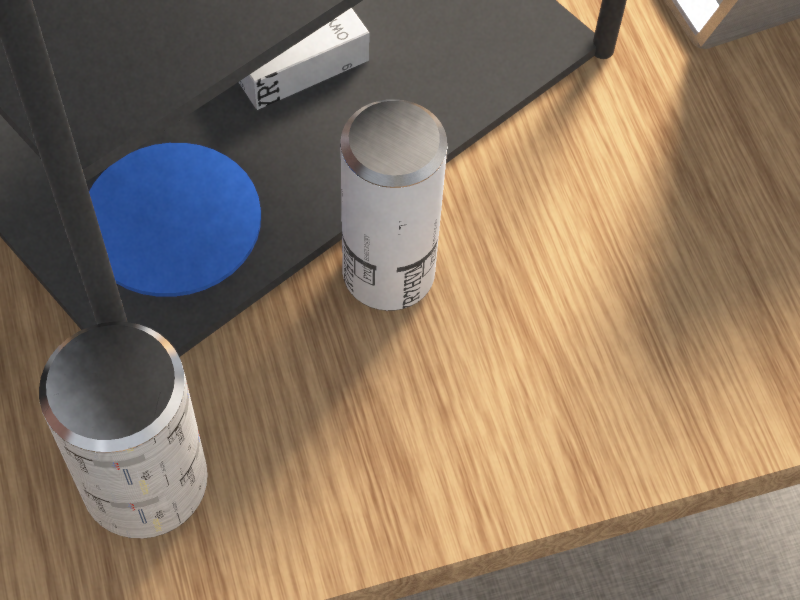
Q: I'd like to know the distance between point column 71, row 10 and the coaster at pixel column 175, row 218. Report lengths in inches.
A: 7.7
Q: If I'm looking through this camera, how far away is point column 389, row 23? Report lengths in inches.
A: 35.2
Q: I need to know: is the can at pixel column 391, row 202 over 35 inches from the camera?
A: No
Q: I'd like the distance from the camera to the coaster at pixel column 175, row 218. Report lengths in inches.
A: 32.1
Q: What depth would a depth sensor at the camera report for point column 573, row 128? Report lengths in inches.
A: 34.2
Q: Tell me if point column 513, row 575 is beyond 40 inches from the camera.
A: Yes
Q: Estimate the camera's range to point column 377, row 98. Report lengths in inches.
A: 34.1
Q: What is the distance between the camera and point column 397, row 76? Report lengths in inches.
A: 34.4
